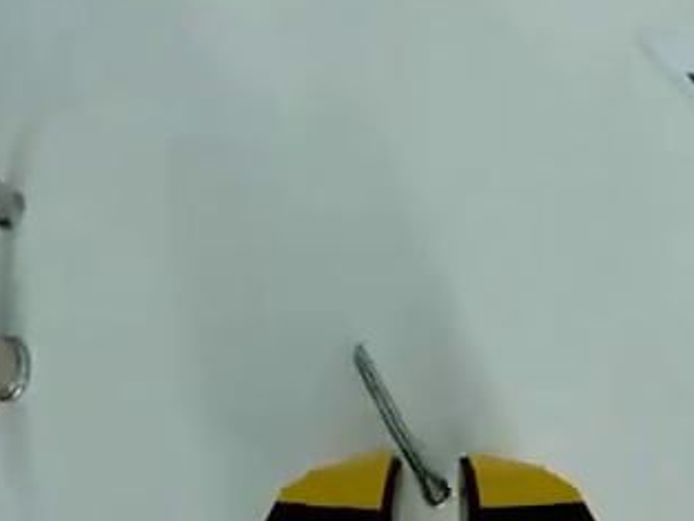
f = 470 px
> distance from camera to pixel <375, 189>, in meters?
About 0.166 m.
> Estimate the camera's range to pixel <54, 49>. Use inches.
About 9.3 in.
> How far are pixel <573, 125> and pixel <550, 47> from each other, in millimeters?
About 53 mm.
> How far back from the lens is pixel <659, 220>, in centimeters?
About 15.0 cm.
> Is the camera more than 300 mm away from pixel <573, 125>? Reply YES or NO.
NO.
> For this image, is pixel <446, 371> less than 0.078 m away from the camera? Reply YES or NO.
NO.
